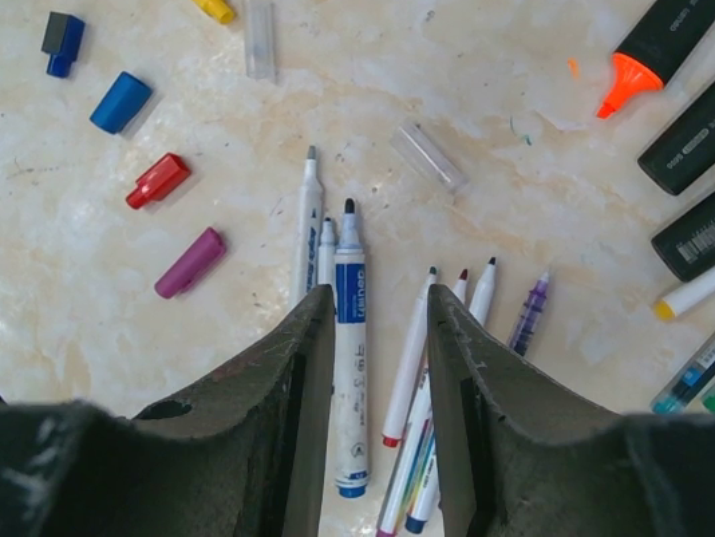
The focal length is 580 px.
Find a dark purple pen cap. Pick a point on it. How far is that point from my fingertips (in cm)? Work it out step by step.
Where the fingertips would meet: pixel (381, 299), depth ≈ 14.9 cm
Dark purple pen cap: pixel (205, 252), depth ≈ 28.7 cm
Forward = object depth − fingertip depth = 28.7 − 14.9 = 13.8 cm
Right of the fingertips ≈ -9.1 cm
Down from the fingertips ≈ -0.4 cm
Total distance = √(forward² + right² + down²) = √(13.8² + (-9.1)² + (-0.4)²) = 16.5 cm
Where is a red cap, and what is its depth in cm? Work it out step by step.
Position in the image: (169, 172)
Opposite edges: (130, 206), (181, 161)
Size in pixels = √((181 − 130)² + (206 − 161)²) = 68 px
Actual size ≈ 3.6 cm
Depth = focal length × actual size / size in pixels = 580 × 3.6 / 68 = 30.7 cm
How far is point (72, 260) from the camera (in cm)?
30.8
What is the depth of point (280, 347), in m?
0.100
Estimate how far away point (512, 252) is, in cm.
27.6
